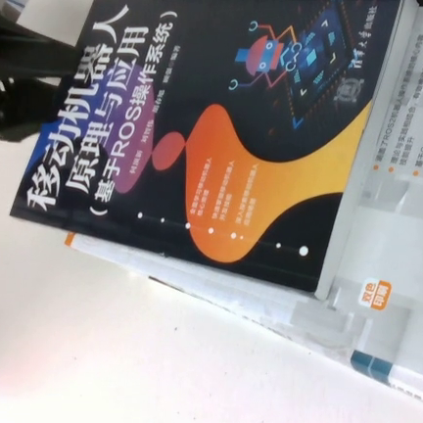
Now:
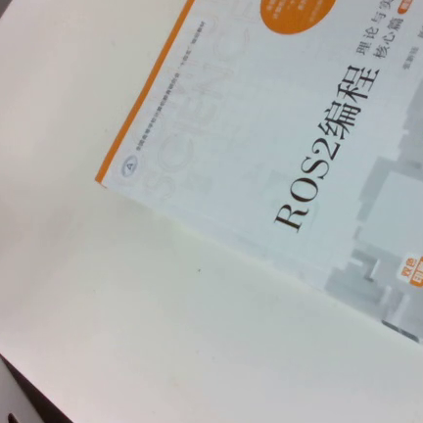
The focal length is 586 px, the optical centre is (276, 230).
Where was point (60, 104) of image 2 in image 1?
hidden
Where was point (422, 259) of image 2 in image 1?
[380, 283]
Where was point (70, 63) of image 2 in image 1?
hidden
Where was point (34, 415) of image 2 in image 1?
out of view
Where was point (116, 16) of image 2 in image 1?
hidden
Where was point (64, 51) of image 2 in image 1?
hidden
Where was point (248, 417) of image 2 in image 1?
out of view
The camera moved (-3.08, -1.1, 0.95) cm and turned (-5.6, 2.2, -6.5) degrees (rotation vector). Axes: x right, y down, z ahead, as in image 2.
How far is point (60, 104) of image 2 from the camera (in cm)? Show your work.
Match in image 1: hidden, so can't triangulate
Estimated depth: about 48.6 cm
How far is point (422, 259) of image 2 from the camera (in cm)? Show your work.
Match in image 1: (380, 283)
Lens distortion: small
Corrected for the turn = (380, 283) rotated by (5.6, -2.2, 6.5) degrees = (353, 236)
Shift in x = 353 - 422 = -69 px
Pixels from centre = 353 - 276 = 77 px
Depth = (focal length * move right - pixels from centre * move ahead) / shift = (586 * (-3.08) - 77 * 0.95) / (-69) = (-1804.88 - 73.15) / (-69) = -1878.03 / (-69) = 27.2 cm
